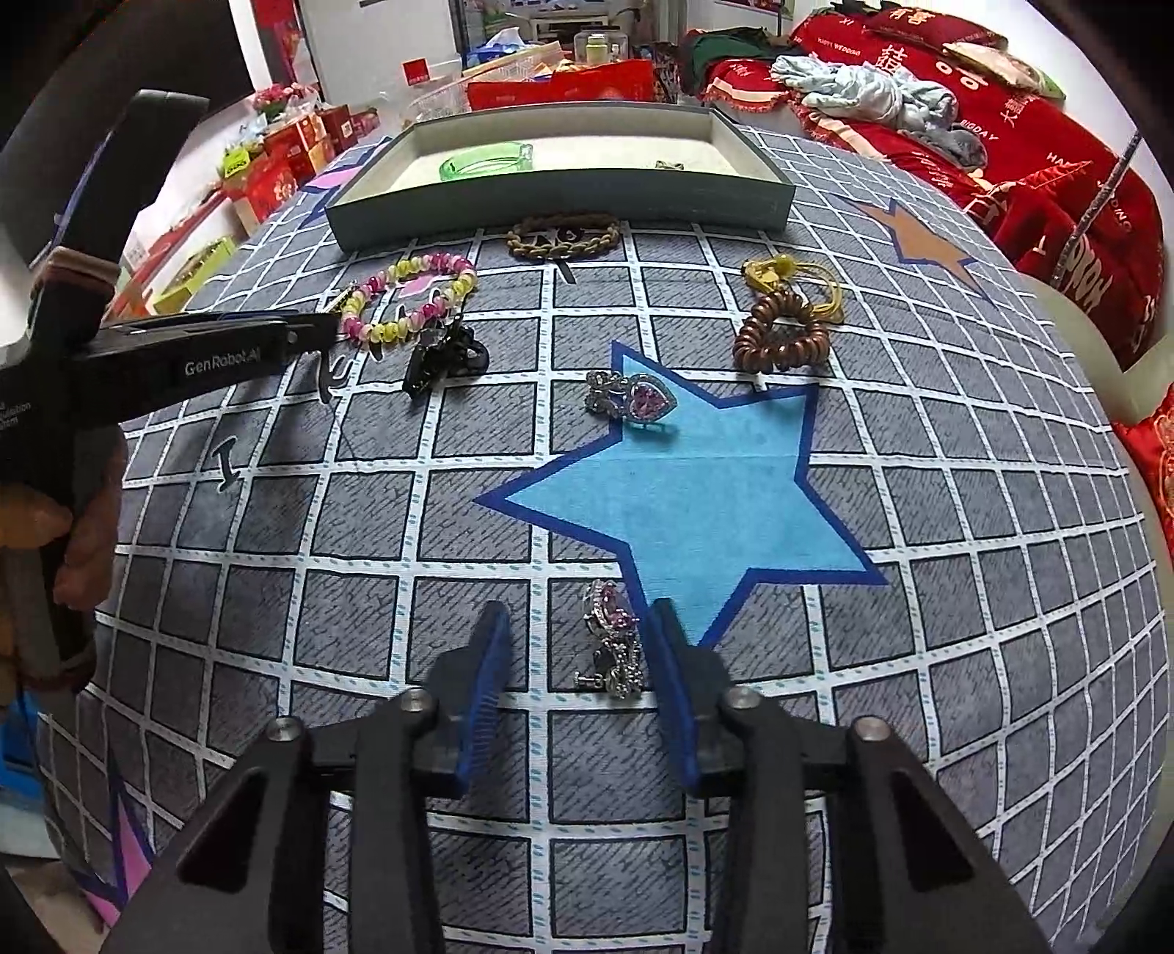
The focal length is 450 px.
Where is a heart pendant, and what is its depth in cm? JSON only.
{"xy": [635, 401], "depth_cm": 15.5}
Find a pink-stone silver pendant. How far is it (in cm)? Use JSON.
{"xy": [613, 639], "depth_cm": 11.7}
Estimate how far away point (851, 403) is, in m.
0.163
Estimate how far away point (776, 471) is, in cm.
15.0
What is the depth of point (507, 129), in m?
0.315
